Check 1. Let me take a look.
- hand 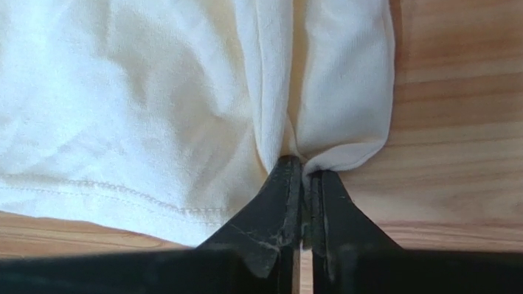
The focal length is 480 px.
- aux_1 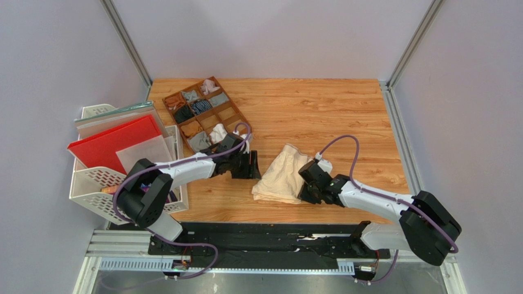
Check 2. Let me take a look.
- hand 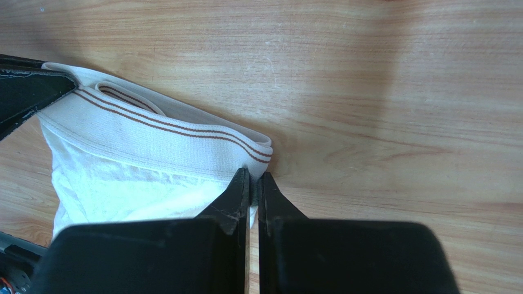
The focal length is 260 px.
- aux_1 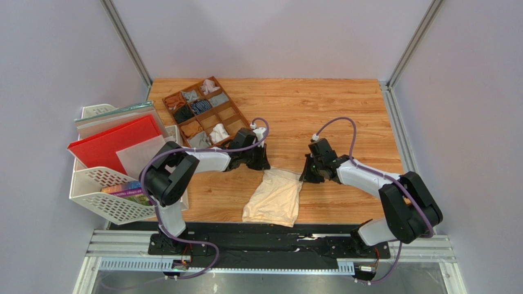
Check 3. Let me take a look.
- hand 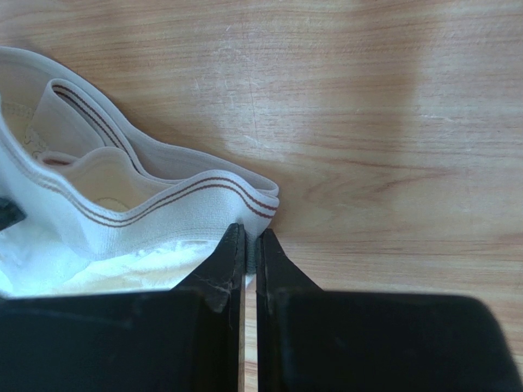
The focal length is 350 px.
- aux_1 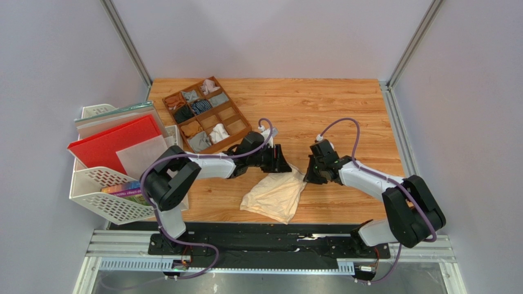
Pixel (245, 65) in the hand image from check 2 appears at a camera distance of 13 centimeters.
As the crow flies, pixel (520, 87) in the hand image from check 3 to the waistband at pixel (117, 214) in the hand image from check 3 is 14 centimeters.
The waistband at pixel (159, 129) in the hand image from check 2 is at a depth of 15 centimeters.
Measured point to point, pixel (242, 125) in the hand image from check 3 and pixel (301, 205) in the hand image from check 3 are 4 centimeters apart.
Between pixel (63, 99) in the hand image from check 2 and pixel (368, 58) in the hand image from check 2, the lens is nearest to pixel (368, 58) in the hand image from check 2.
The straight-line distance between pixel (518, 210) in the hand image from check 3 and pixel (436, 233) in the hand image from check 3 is 3 centimeters.
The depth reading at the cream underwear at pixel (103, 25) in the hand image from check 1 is 15 centimeters.
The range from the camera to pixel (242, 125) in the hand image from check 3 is 14 centimeters.
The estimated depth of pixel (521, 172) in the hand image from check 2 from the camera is 11 centimeters.
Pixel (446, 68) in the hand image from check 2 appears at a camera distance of 10 centimeters.
